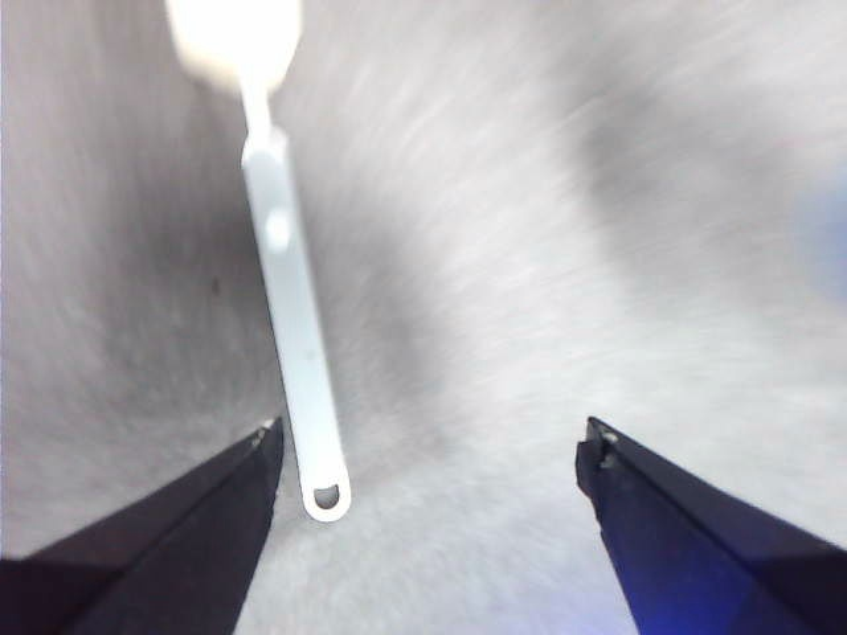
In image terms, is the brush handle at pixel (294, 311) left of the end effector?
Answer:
yes
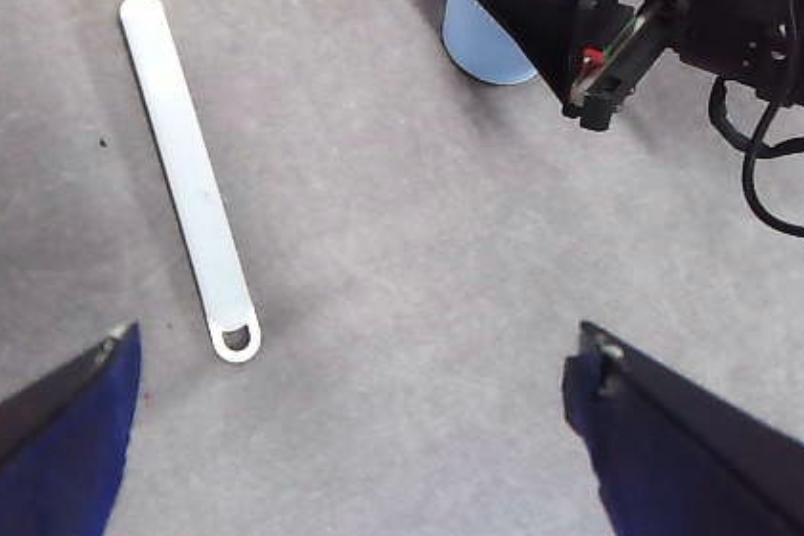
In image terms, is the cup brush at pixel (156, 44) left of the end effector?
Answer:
yes
